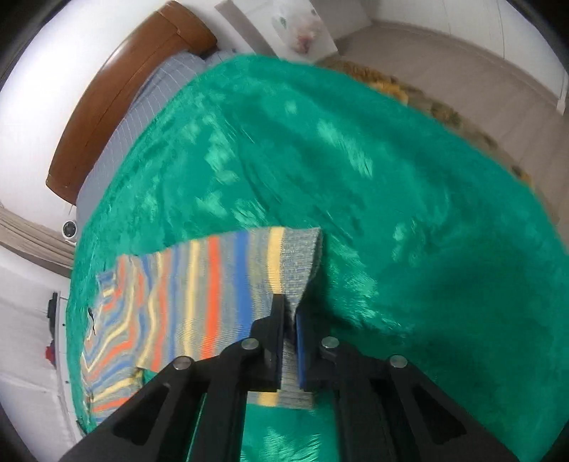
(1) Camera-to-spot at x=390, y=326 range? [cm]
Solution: About 8.9 centimetres.
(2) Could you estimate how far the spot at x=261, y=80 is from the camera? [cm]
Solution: Maybe 26.7 centimetres.
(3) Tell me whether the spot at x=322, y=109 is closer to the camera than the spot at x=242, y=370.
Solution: no
